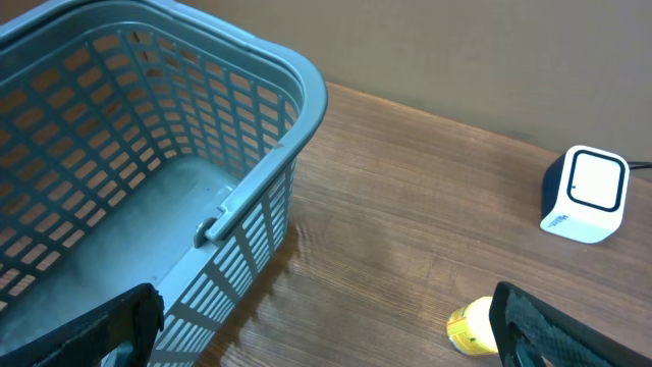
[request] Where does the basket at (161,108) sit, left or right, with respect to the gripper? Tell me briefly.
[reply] Left, as far as I can tell.
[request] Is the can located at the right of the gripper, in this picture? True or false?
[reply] true
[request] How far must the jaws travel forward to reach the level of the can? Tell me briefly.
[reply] Approximately 193 millimeters.
